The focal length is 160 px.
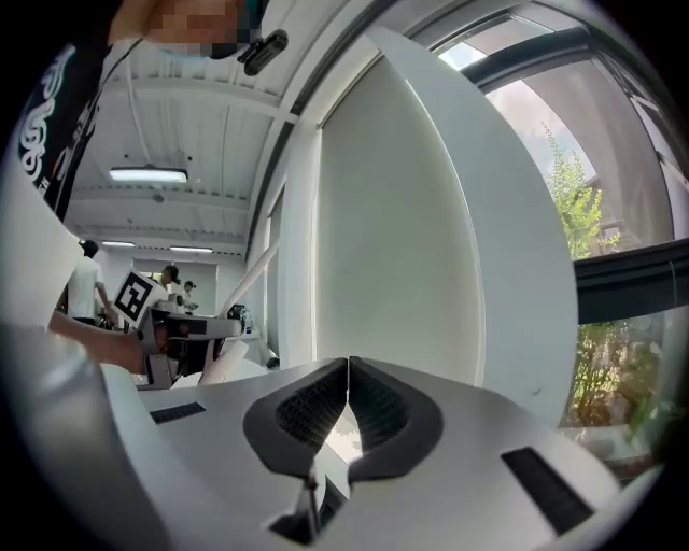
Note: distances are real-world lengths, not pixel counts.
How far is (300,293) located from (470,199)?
86.0 centimetres

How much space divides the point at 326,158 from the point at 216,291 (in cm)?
540.8

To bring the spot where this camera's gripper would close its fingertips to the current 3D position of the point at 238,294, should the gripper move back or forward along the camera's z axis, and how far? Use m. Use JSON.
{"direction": "forward", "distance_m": 0.118}

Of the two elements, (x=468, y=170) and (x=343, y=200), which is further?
(x=343, y=200)

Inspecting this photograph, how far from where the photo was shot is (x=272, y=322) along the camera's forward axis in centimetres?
204.4

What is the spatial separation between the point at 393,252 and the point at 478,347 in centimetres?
35.2

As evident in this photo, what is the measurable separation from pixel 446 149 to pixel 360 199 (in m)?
0.38

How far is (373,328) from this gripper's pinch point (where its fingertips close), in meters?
0.48

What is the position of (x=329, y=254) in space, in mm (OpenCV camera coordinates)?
(-81, -106, 825)

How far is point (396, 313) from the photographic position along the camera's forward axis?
48.1 cm

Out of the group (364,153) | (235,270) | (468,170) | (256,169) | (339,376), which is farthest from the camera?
(235,270)

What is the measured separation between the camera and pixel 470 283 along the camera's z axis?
318mm

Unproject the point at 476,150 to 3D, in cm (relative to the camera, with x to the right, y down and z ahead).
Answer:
(33.3, -31.9, 28.6)

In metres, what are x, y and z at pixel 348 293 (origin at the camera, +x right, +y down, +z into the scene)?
(0.010, 0.076, 0.682)

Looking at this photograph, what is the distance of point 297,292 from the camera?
2.943ft

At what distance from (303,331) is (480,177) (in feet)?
3.26

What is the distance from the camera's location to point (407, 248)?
465 mm

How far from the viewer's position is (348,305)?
0.68 metres

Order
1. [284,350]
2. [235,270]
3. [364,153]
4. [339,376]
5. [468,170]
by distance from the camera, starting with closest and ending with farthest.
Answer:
[339,376] < [468,170] < [364,153] < [284,350] < [235,270]

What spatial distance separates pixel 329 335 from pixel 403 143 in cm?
87.8

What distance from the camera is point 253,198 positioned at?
2231 millimetres

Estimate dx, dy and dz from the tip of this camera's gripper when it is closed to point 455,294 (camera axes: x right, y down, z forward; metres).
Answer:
(0.269, -0.007, 0.238)

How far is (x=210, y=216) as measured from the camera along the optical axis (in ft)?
8.90

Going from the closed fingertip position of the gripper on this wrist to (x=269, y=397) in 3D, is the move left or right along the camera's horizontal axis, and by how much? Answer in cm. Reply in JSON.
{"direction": "left", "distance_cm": 2.3}

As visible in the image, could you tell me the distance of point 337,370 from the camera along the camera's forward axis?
0.09 metres

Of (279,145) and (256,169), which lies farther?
(256,169)

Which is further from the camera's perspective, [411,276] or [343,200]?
[343,200]
